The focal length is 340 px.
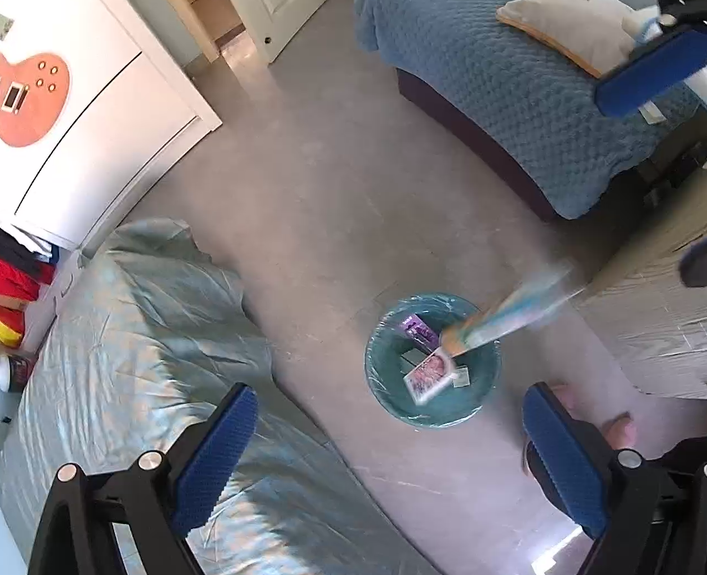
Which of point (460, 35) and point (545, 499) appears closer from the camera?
point (460, 35)

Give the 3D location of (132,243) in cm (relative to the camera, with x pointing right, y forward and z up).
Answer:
(-51.7, 67.3, 10.4)

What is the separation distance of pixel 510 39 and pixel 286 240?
0.787 metres

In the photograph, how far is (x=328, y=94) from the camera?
112.6cm

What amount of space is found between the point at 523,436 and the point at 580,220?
24.64 inches

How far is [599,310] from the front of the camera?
2.112 feet

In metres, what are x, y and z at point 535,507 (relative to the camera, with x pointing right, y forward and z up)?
(0.462, 0.664, -0.578)

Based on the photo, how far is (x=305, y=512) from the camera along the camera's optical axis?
0.496 metres

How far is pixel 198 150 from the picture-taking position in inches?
47.41

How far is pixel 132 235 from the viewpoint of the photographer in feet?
2.288

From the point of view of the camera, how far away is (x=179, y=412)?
47.1 cm

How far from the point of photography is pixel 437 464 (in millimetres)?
751

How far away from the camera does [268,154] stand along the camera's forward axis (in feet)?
3.621

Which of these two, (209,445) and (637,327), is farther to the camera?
(637,327)

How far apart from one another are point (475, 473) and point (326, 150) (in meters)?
1.043

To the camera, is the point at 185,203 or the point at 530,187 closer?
the point at 530,187

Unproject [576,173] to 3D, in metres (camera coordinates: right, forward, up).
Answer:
(0.421, 0.531, 0.227)

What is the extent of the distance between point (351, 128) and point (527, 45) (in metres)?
0.665

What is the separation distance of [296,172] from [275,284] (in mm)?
373

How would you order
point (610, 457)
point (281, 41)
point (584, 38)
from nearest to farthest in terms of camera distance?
point (610, 457), point (584, 38), point (281, 41)

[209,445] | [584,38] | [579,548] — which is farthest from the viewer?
[579,548]

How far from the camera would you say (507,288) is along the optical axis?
2.694 feet

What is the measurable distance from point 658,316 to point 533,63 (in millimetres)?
532
